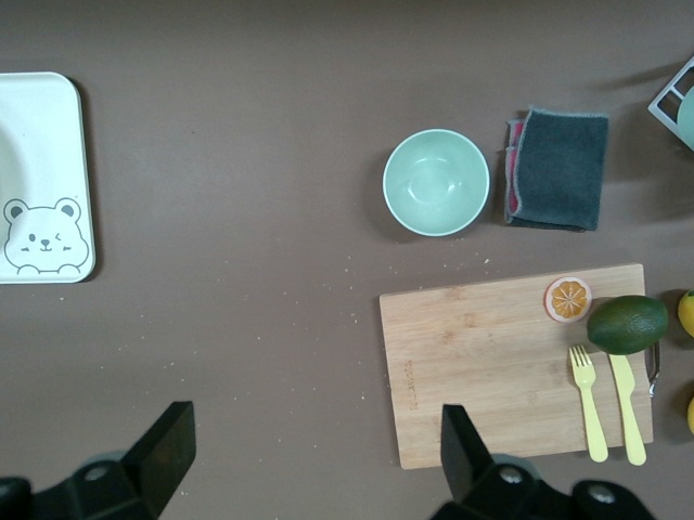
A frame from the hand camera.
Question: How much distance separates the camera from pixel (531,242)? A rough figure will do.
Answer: Roughly 21 inches.

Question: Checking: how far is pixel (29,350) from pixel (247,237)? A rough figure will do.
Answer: Roughly 14 inches.

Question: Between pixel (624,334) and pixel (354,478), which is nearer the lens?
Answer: Pixel (624,334).

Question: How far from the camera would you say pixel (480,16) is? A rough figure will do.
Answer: Roughly 20 inches.

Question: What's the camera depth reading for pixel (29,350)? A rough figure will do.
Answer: Roughly 23 inches.

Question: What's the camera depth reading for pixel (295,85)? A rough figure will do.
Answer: Roughly 21 inches.

